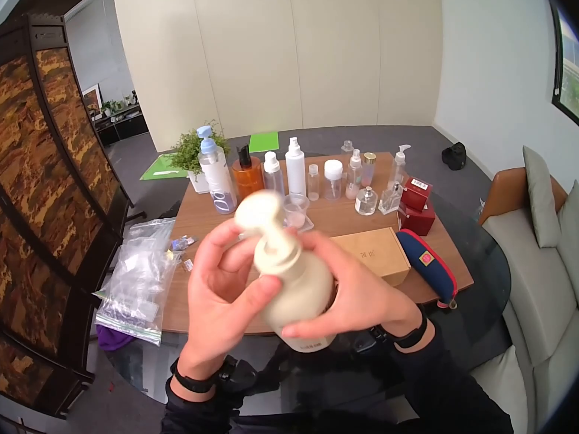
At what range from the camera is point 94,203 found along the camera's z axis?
3.427ft

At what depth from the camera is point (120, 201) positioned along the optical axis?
1.385 metres

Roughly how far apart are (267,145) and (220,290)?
227.6 cm

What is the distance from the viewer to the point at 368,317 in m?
0.185

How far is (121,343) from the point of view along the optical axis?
13.44 inches

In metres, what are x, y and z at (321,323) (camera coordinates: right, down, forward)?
(0.028, 0.091, 0.179)

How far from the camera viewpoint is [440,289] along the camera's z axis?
15.00 inches

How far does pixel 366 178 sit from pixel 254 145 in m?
1.836

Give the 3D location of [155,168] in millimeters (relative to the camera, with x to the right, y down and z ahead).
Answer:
(-1344, -479, 1976)

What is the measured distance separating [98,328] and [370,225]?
2.315ft

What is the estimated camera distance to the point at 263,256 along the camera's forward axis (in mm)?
158

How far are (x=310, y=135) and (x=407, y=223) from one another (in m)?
2.051

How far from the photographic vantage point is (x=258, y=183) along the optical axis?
0.544 metres

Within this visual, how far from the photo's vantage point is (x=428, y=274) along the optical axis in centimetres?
39.9

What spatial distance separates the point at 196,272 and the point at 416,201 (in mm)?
470

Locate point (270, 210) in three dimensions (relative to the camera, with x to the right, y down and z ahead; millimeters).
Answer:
(-11, -4, 133)

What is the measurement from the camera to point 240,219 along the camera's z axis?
0.135 m

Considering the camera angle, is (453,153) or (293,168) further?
(453,153)

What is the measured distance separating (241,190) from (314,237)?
0.404 meters
